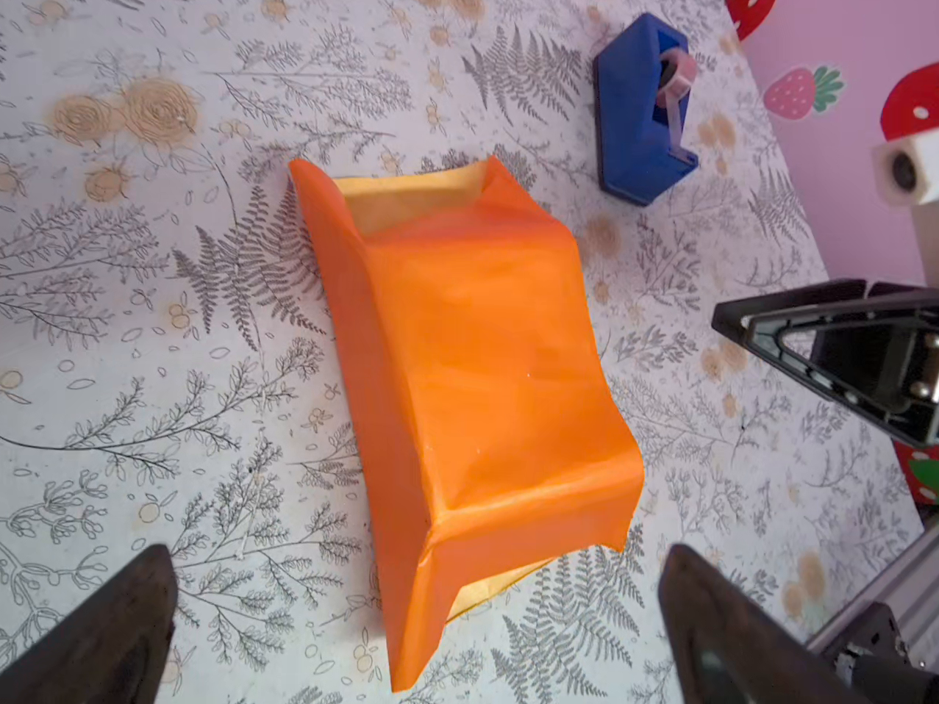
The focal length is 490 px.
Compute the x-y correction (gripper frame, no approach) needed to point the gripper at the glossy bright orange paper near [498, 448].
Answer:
right 1.7 inches / down 3.8 inches
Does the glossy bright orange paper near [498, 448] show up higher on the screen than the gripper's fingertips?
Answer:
yes
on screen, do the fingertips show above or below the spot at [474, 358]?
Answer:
below
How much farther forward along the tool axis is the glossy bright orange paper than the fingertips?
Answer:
approximately 5.2 inches
